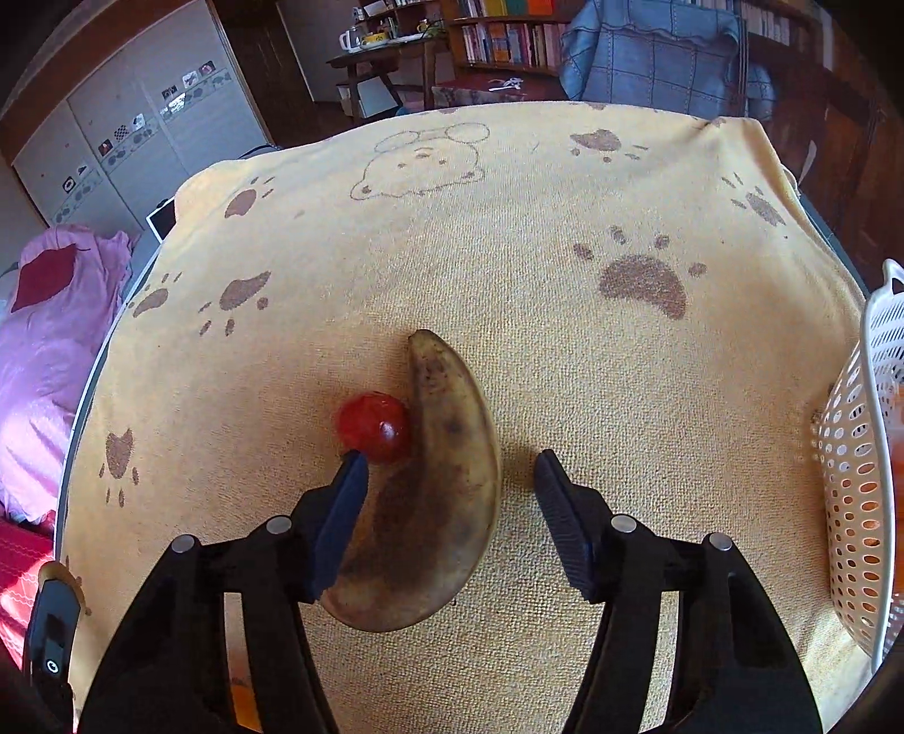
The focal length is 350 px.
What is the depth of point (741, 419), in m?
0.112
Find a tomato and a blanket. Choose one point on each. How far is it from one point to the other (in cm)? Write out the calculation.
Tomato: pixel (373, 426), depth ~ 12.1 cm
Blanket: pixel (565, 236), depth ~ 17.2 cm
Difference in the image plane ~ 13.0 cm
Depth difference = 17.2 - 12.1 = 5.1 cm
Distance = sqrt(difference in the image plane**2 + depth difference**2) = sqrt(13.0**2 + 5.1**2) = 14.0 cm
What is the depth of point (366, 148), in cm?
26.1
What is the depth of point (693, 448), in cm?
11.3
